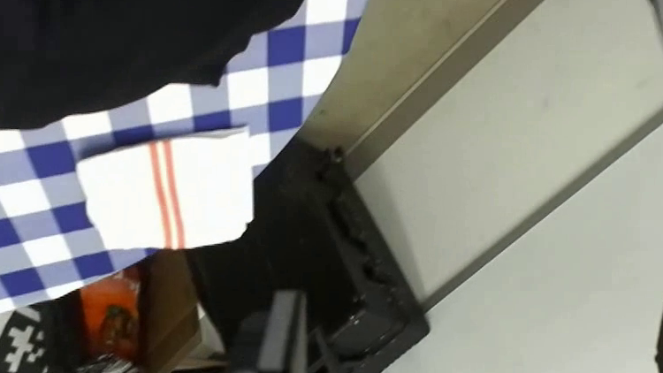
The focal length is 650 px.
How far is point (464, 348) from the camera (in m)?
1.421
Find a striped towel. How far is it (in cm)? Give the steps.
Location: (166, 189)
Endpoints: (87, 209), (252, 180)
Size in pixels = √((252 - 87)² + (209 - 180)²) = 168 px
Physical size ≈ 17.8 cm
Distance = focal length × physical size / size in pixels = 650 × 17.8 / 168 = 68.9 cm
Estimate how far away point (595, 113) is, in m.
1.366
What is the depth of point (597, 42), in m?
1.396
